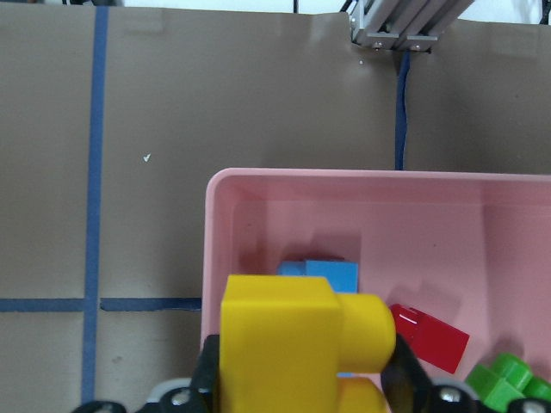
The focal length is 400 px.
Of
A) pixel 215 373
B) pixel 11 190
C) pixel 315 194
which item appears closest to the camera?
pixel 215 373

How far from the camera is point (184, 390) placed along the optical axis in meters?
0.111

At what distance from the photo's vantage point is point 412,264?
329 mm

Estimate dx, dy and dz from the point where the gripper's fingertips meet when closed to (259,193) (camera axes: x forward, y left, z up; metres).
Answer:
(0.128, 0.026, 0.068)

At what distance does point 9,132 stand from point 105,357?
0.634 feet

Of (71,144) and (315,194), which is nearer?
(315,194)

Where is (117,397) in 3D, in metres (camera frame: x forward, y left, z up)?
(0.311, 0.125, -0.148)

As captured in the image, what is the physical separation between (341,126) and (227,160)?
99 mm

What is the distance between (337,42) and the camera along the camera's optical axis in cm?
33.7

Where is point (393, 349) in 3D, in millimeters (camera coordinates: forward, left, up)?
(137, -40, -49)

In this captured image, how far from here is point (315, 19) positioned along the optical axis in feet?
1.107

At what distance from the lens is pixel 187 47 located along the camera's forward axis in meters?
0.328

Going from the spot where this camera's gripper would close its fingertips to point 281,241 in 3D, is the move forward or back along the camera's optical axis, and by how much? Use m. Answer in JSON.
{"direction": "forward", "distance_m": 0.162}

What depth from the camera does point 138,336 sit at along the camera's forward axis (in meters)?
0.314

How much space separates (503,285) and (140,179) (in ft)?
1.023

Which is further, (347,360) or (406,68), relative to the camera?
(406,68)

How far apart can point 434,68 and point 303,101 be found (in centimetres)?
11.8

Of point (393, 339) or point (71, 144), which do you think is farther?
point (71, 144)

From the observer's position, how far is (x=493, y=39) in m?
0.348

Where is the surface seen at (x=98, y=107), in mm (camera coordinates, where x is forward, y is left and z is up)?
(321, 144, 81)

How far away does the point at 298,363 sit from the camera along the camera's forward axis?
0.120 metres

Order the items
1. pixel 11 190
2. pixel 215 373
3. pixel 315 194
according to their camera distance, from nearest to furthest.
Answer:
1. pixel 215 373
2. pixel 315 194
3. pixel 11 190

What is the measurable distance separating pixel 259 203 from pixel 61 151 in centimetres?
16.3

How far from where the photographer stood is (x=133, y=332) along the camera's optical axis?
31.4 centimetres

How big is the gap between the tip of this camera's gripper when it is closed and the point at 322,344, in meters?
0.043

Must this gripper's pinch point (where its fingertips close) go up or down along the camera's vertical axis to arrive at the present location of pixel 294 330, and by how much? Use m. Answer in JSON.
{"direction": "up", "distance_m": 0.021}

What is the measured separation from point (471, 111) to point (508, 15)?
0.472 feet
